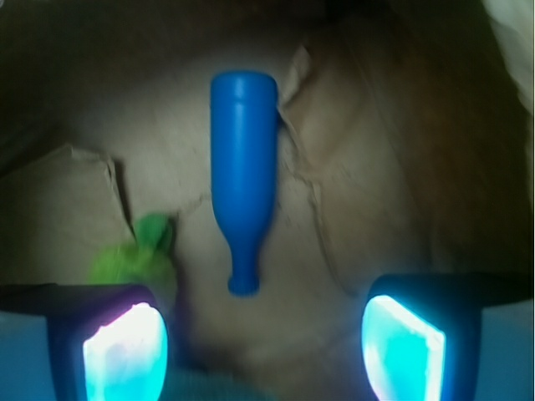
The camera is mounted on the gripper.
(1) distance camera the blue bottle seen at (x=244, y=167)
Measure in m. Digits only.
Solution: 0.13
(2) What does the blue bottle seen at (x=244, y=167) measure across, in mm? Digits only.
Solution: 33
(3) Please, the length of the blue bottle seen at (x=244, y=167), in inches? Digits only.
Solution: 4
